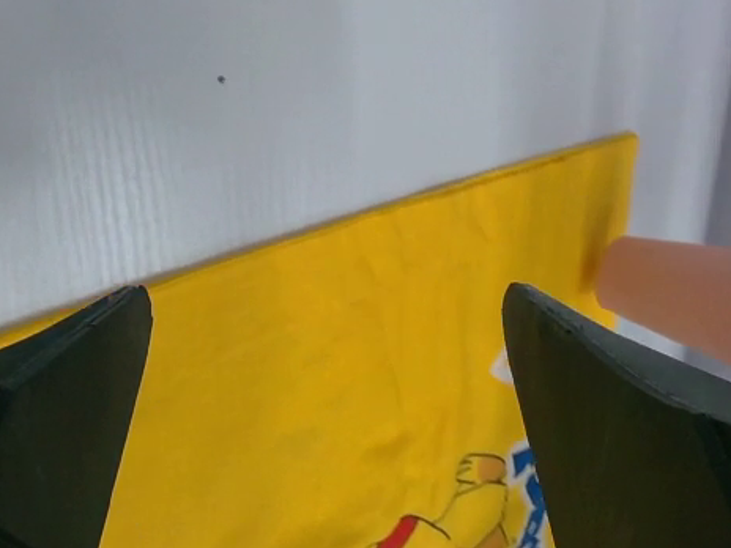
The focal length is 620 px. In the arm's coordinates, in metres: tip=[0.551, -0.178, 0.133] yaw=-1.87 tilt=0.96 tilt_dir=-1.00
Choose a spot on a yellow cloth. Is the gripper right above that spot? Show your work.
Yellow cloth: pixel (328, 433)
Where the gripper would land: (133, 233)
Gap right in the picture ≈ 0.101 m
Gap up in the picture ≈ -0.124 m
Picture right, in the arm's axes = (cos(yaw), sin(yaw)) = (cos(-1.87), sin(-1.87)) = (-0.295, -0.956)
Picture up, in the arm's axes = (-sin(yaw), cos(yaw)) = (0.956, -0.295)
Move = gap right × picture right + gap up × picture up = 0.101 × (-0.295, -0.956) + (-0.124) × (0.956, -0.295) = (-0.148, -0.060) m
Goal = tip + move = (0.551, -0.178) + (-0.148, -0.060) = (0.403, -0.238) m
Distance to move = √((-0.148)² + (-0.060)²) = 0.160 m
Lined up (within 0.02 m)? 0.160 ≥ 0.02, so no
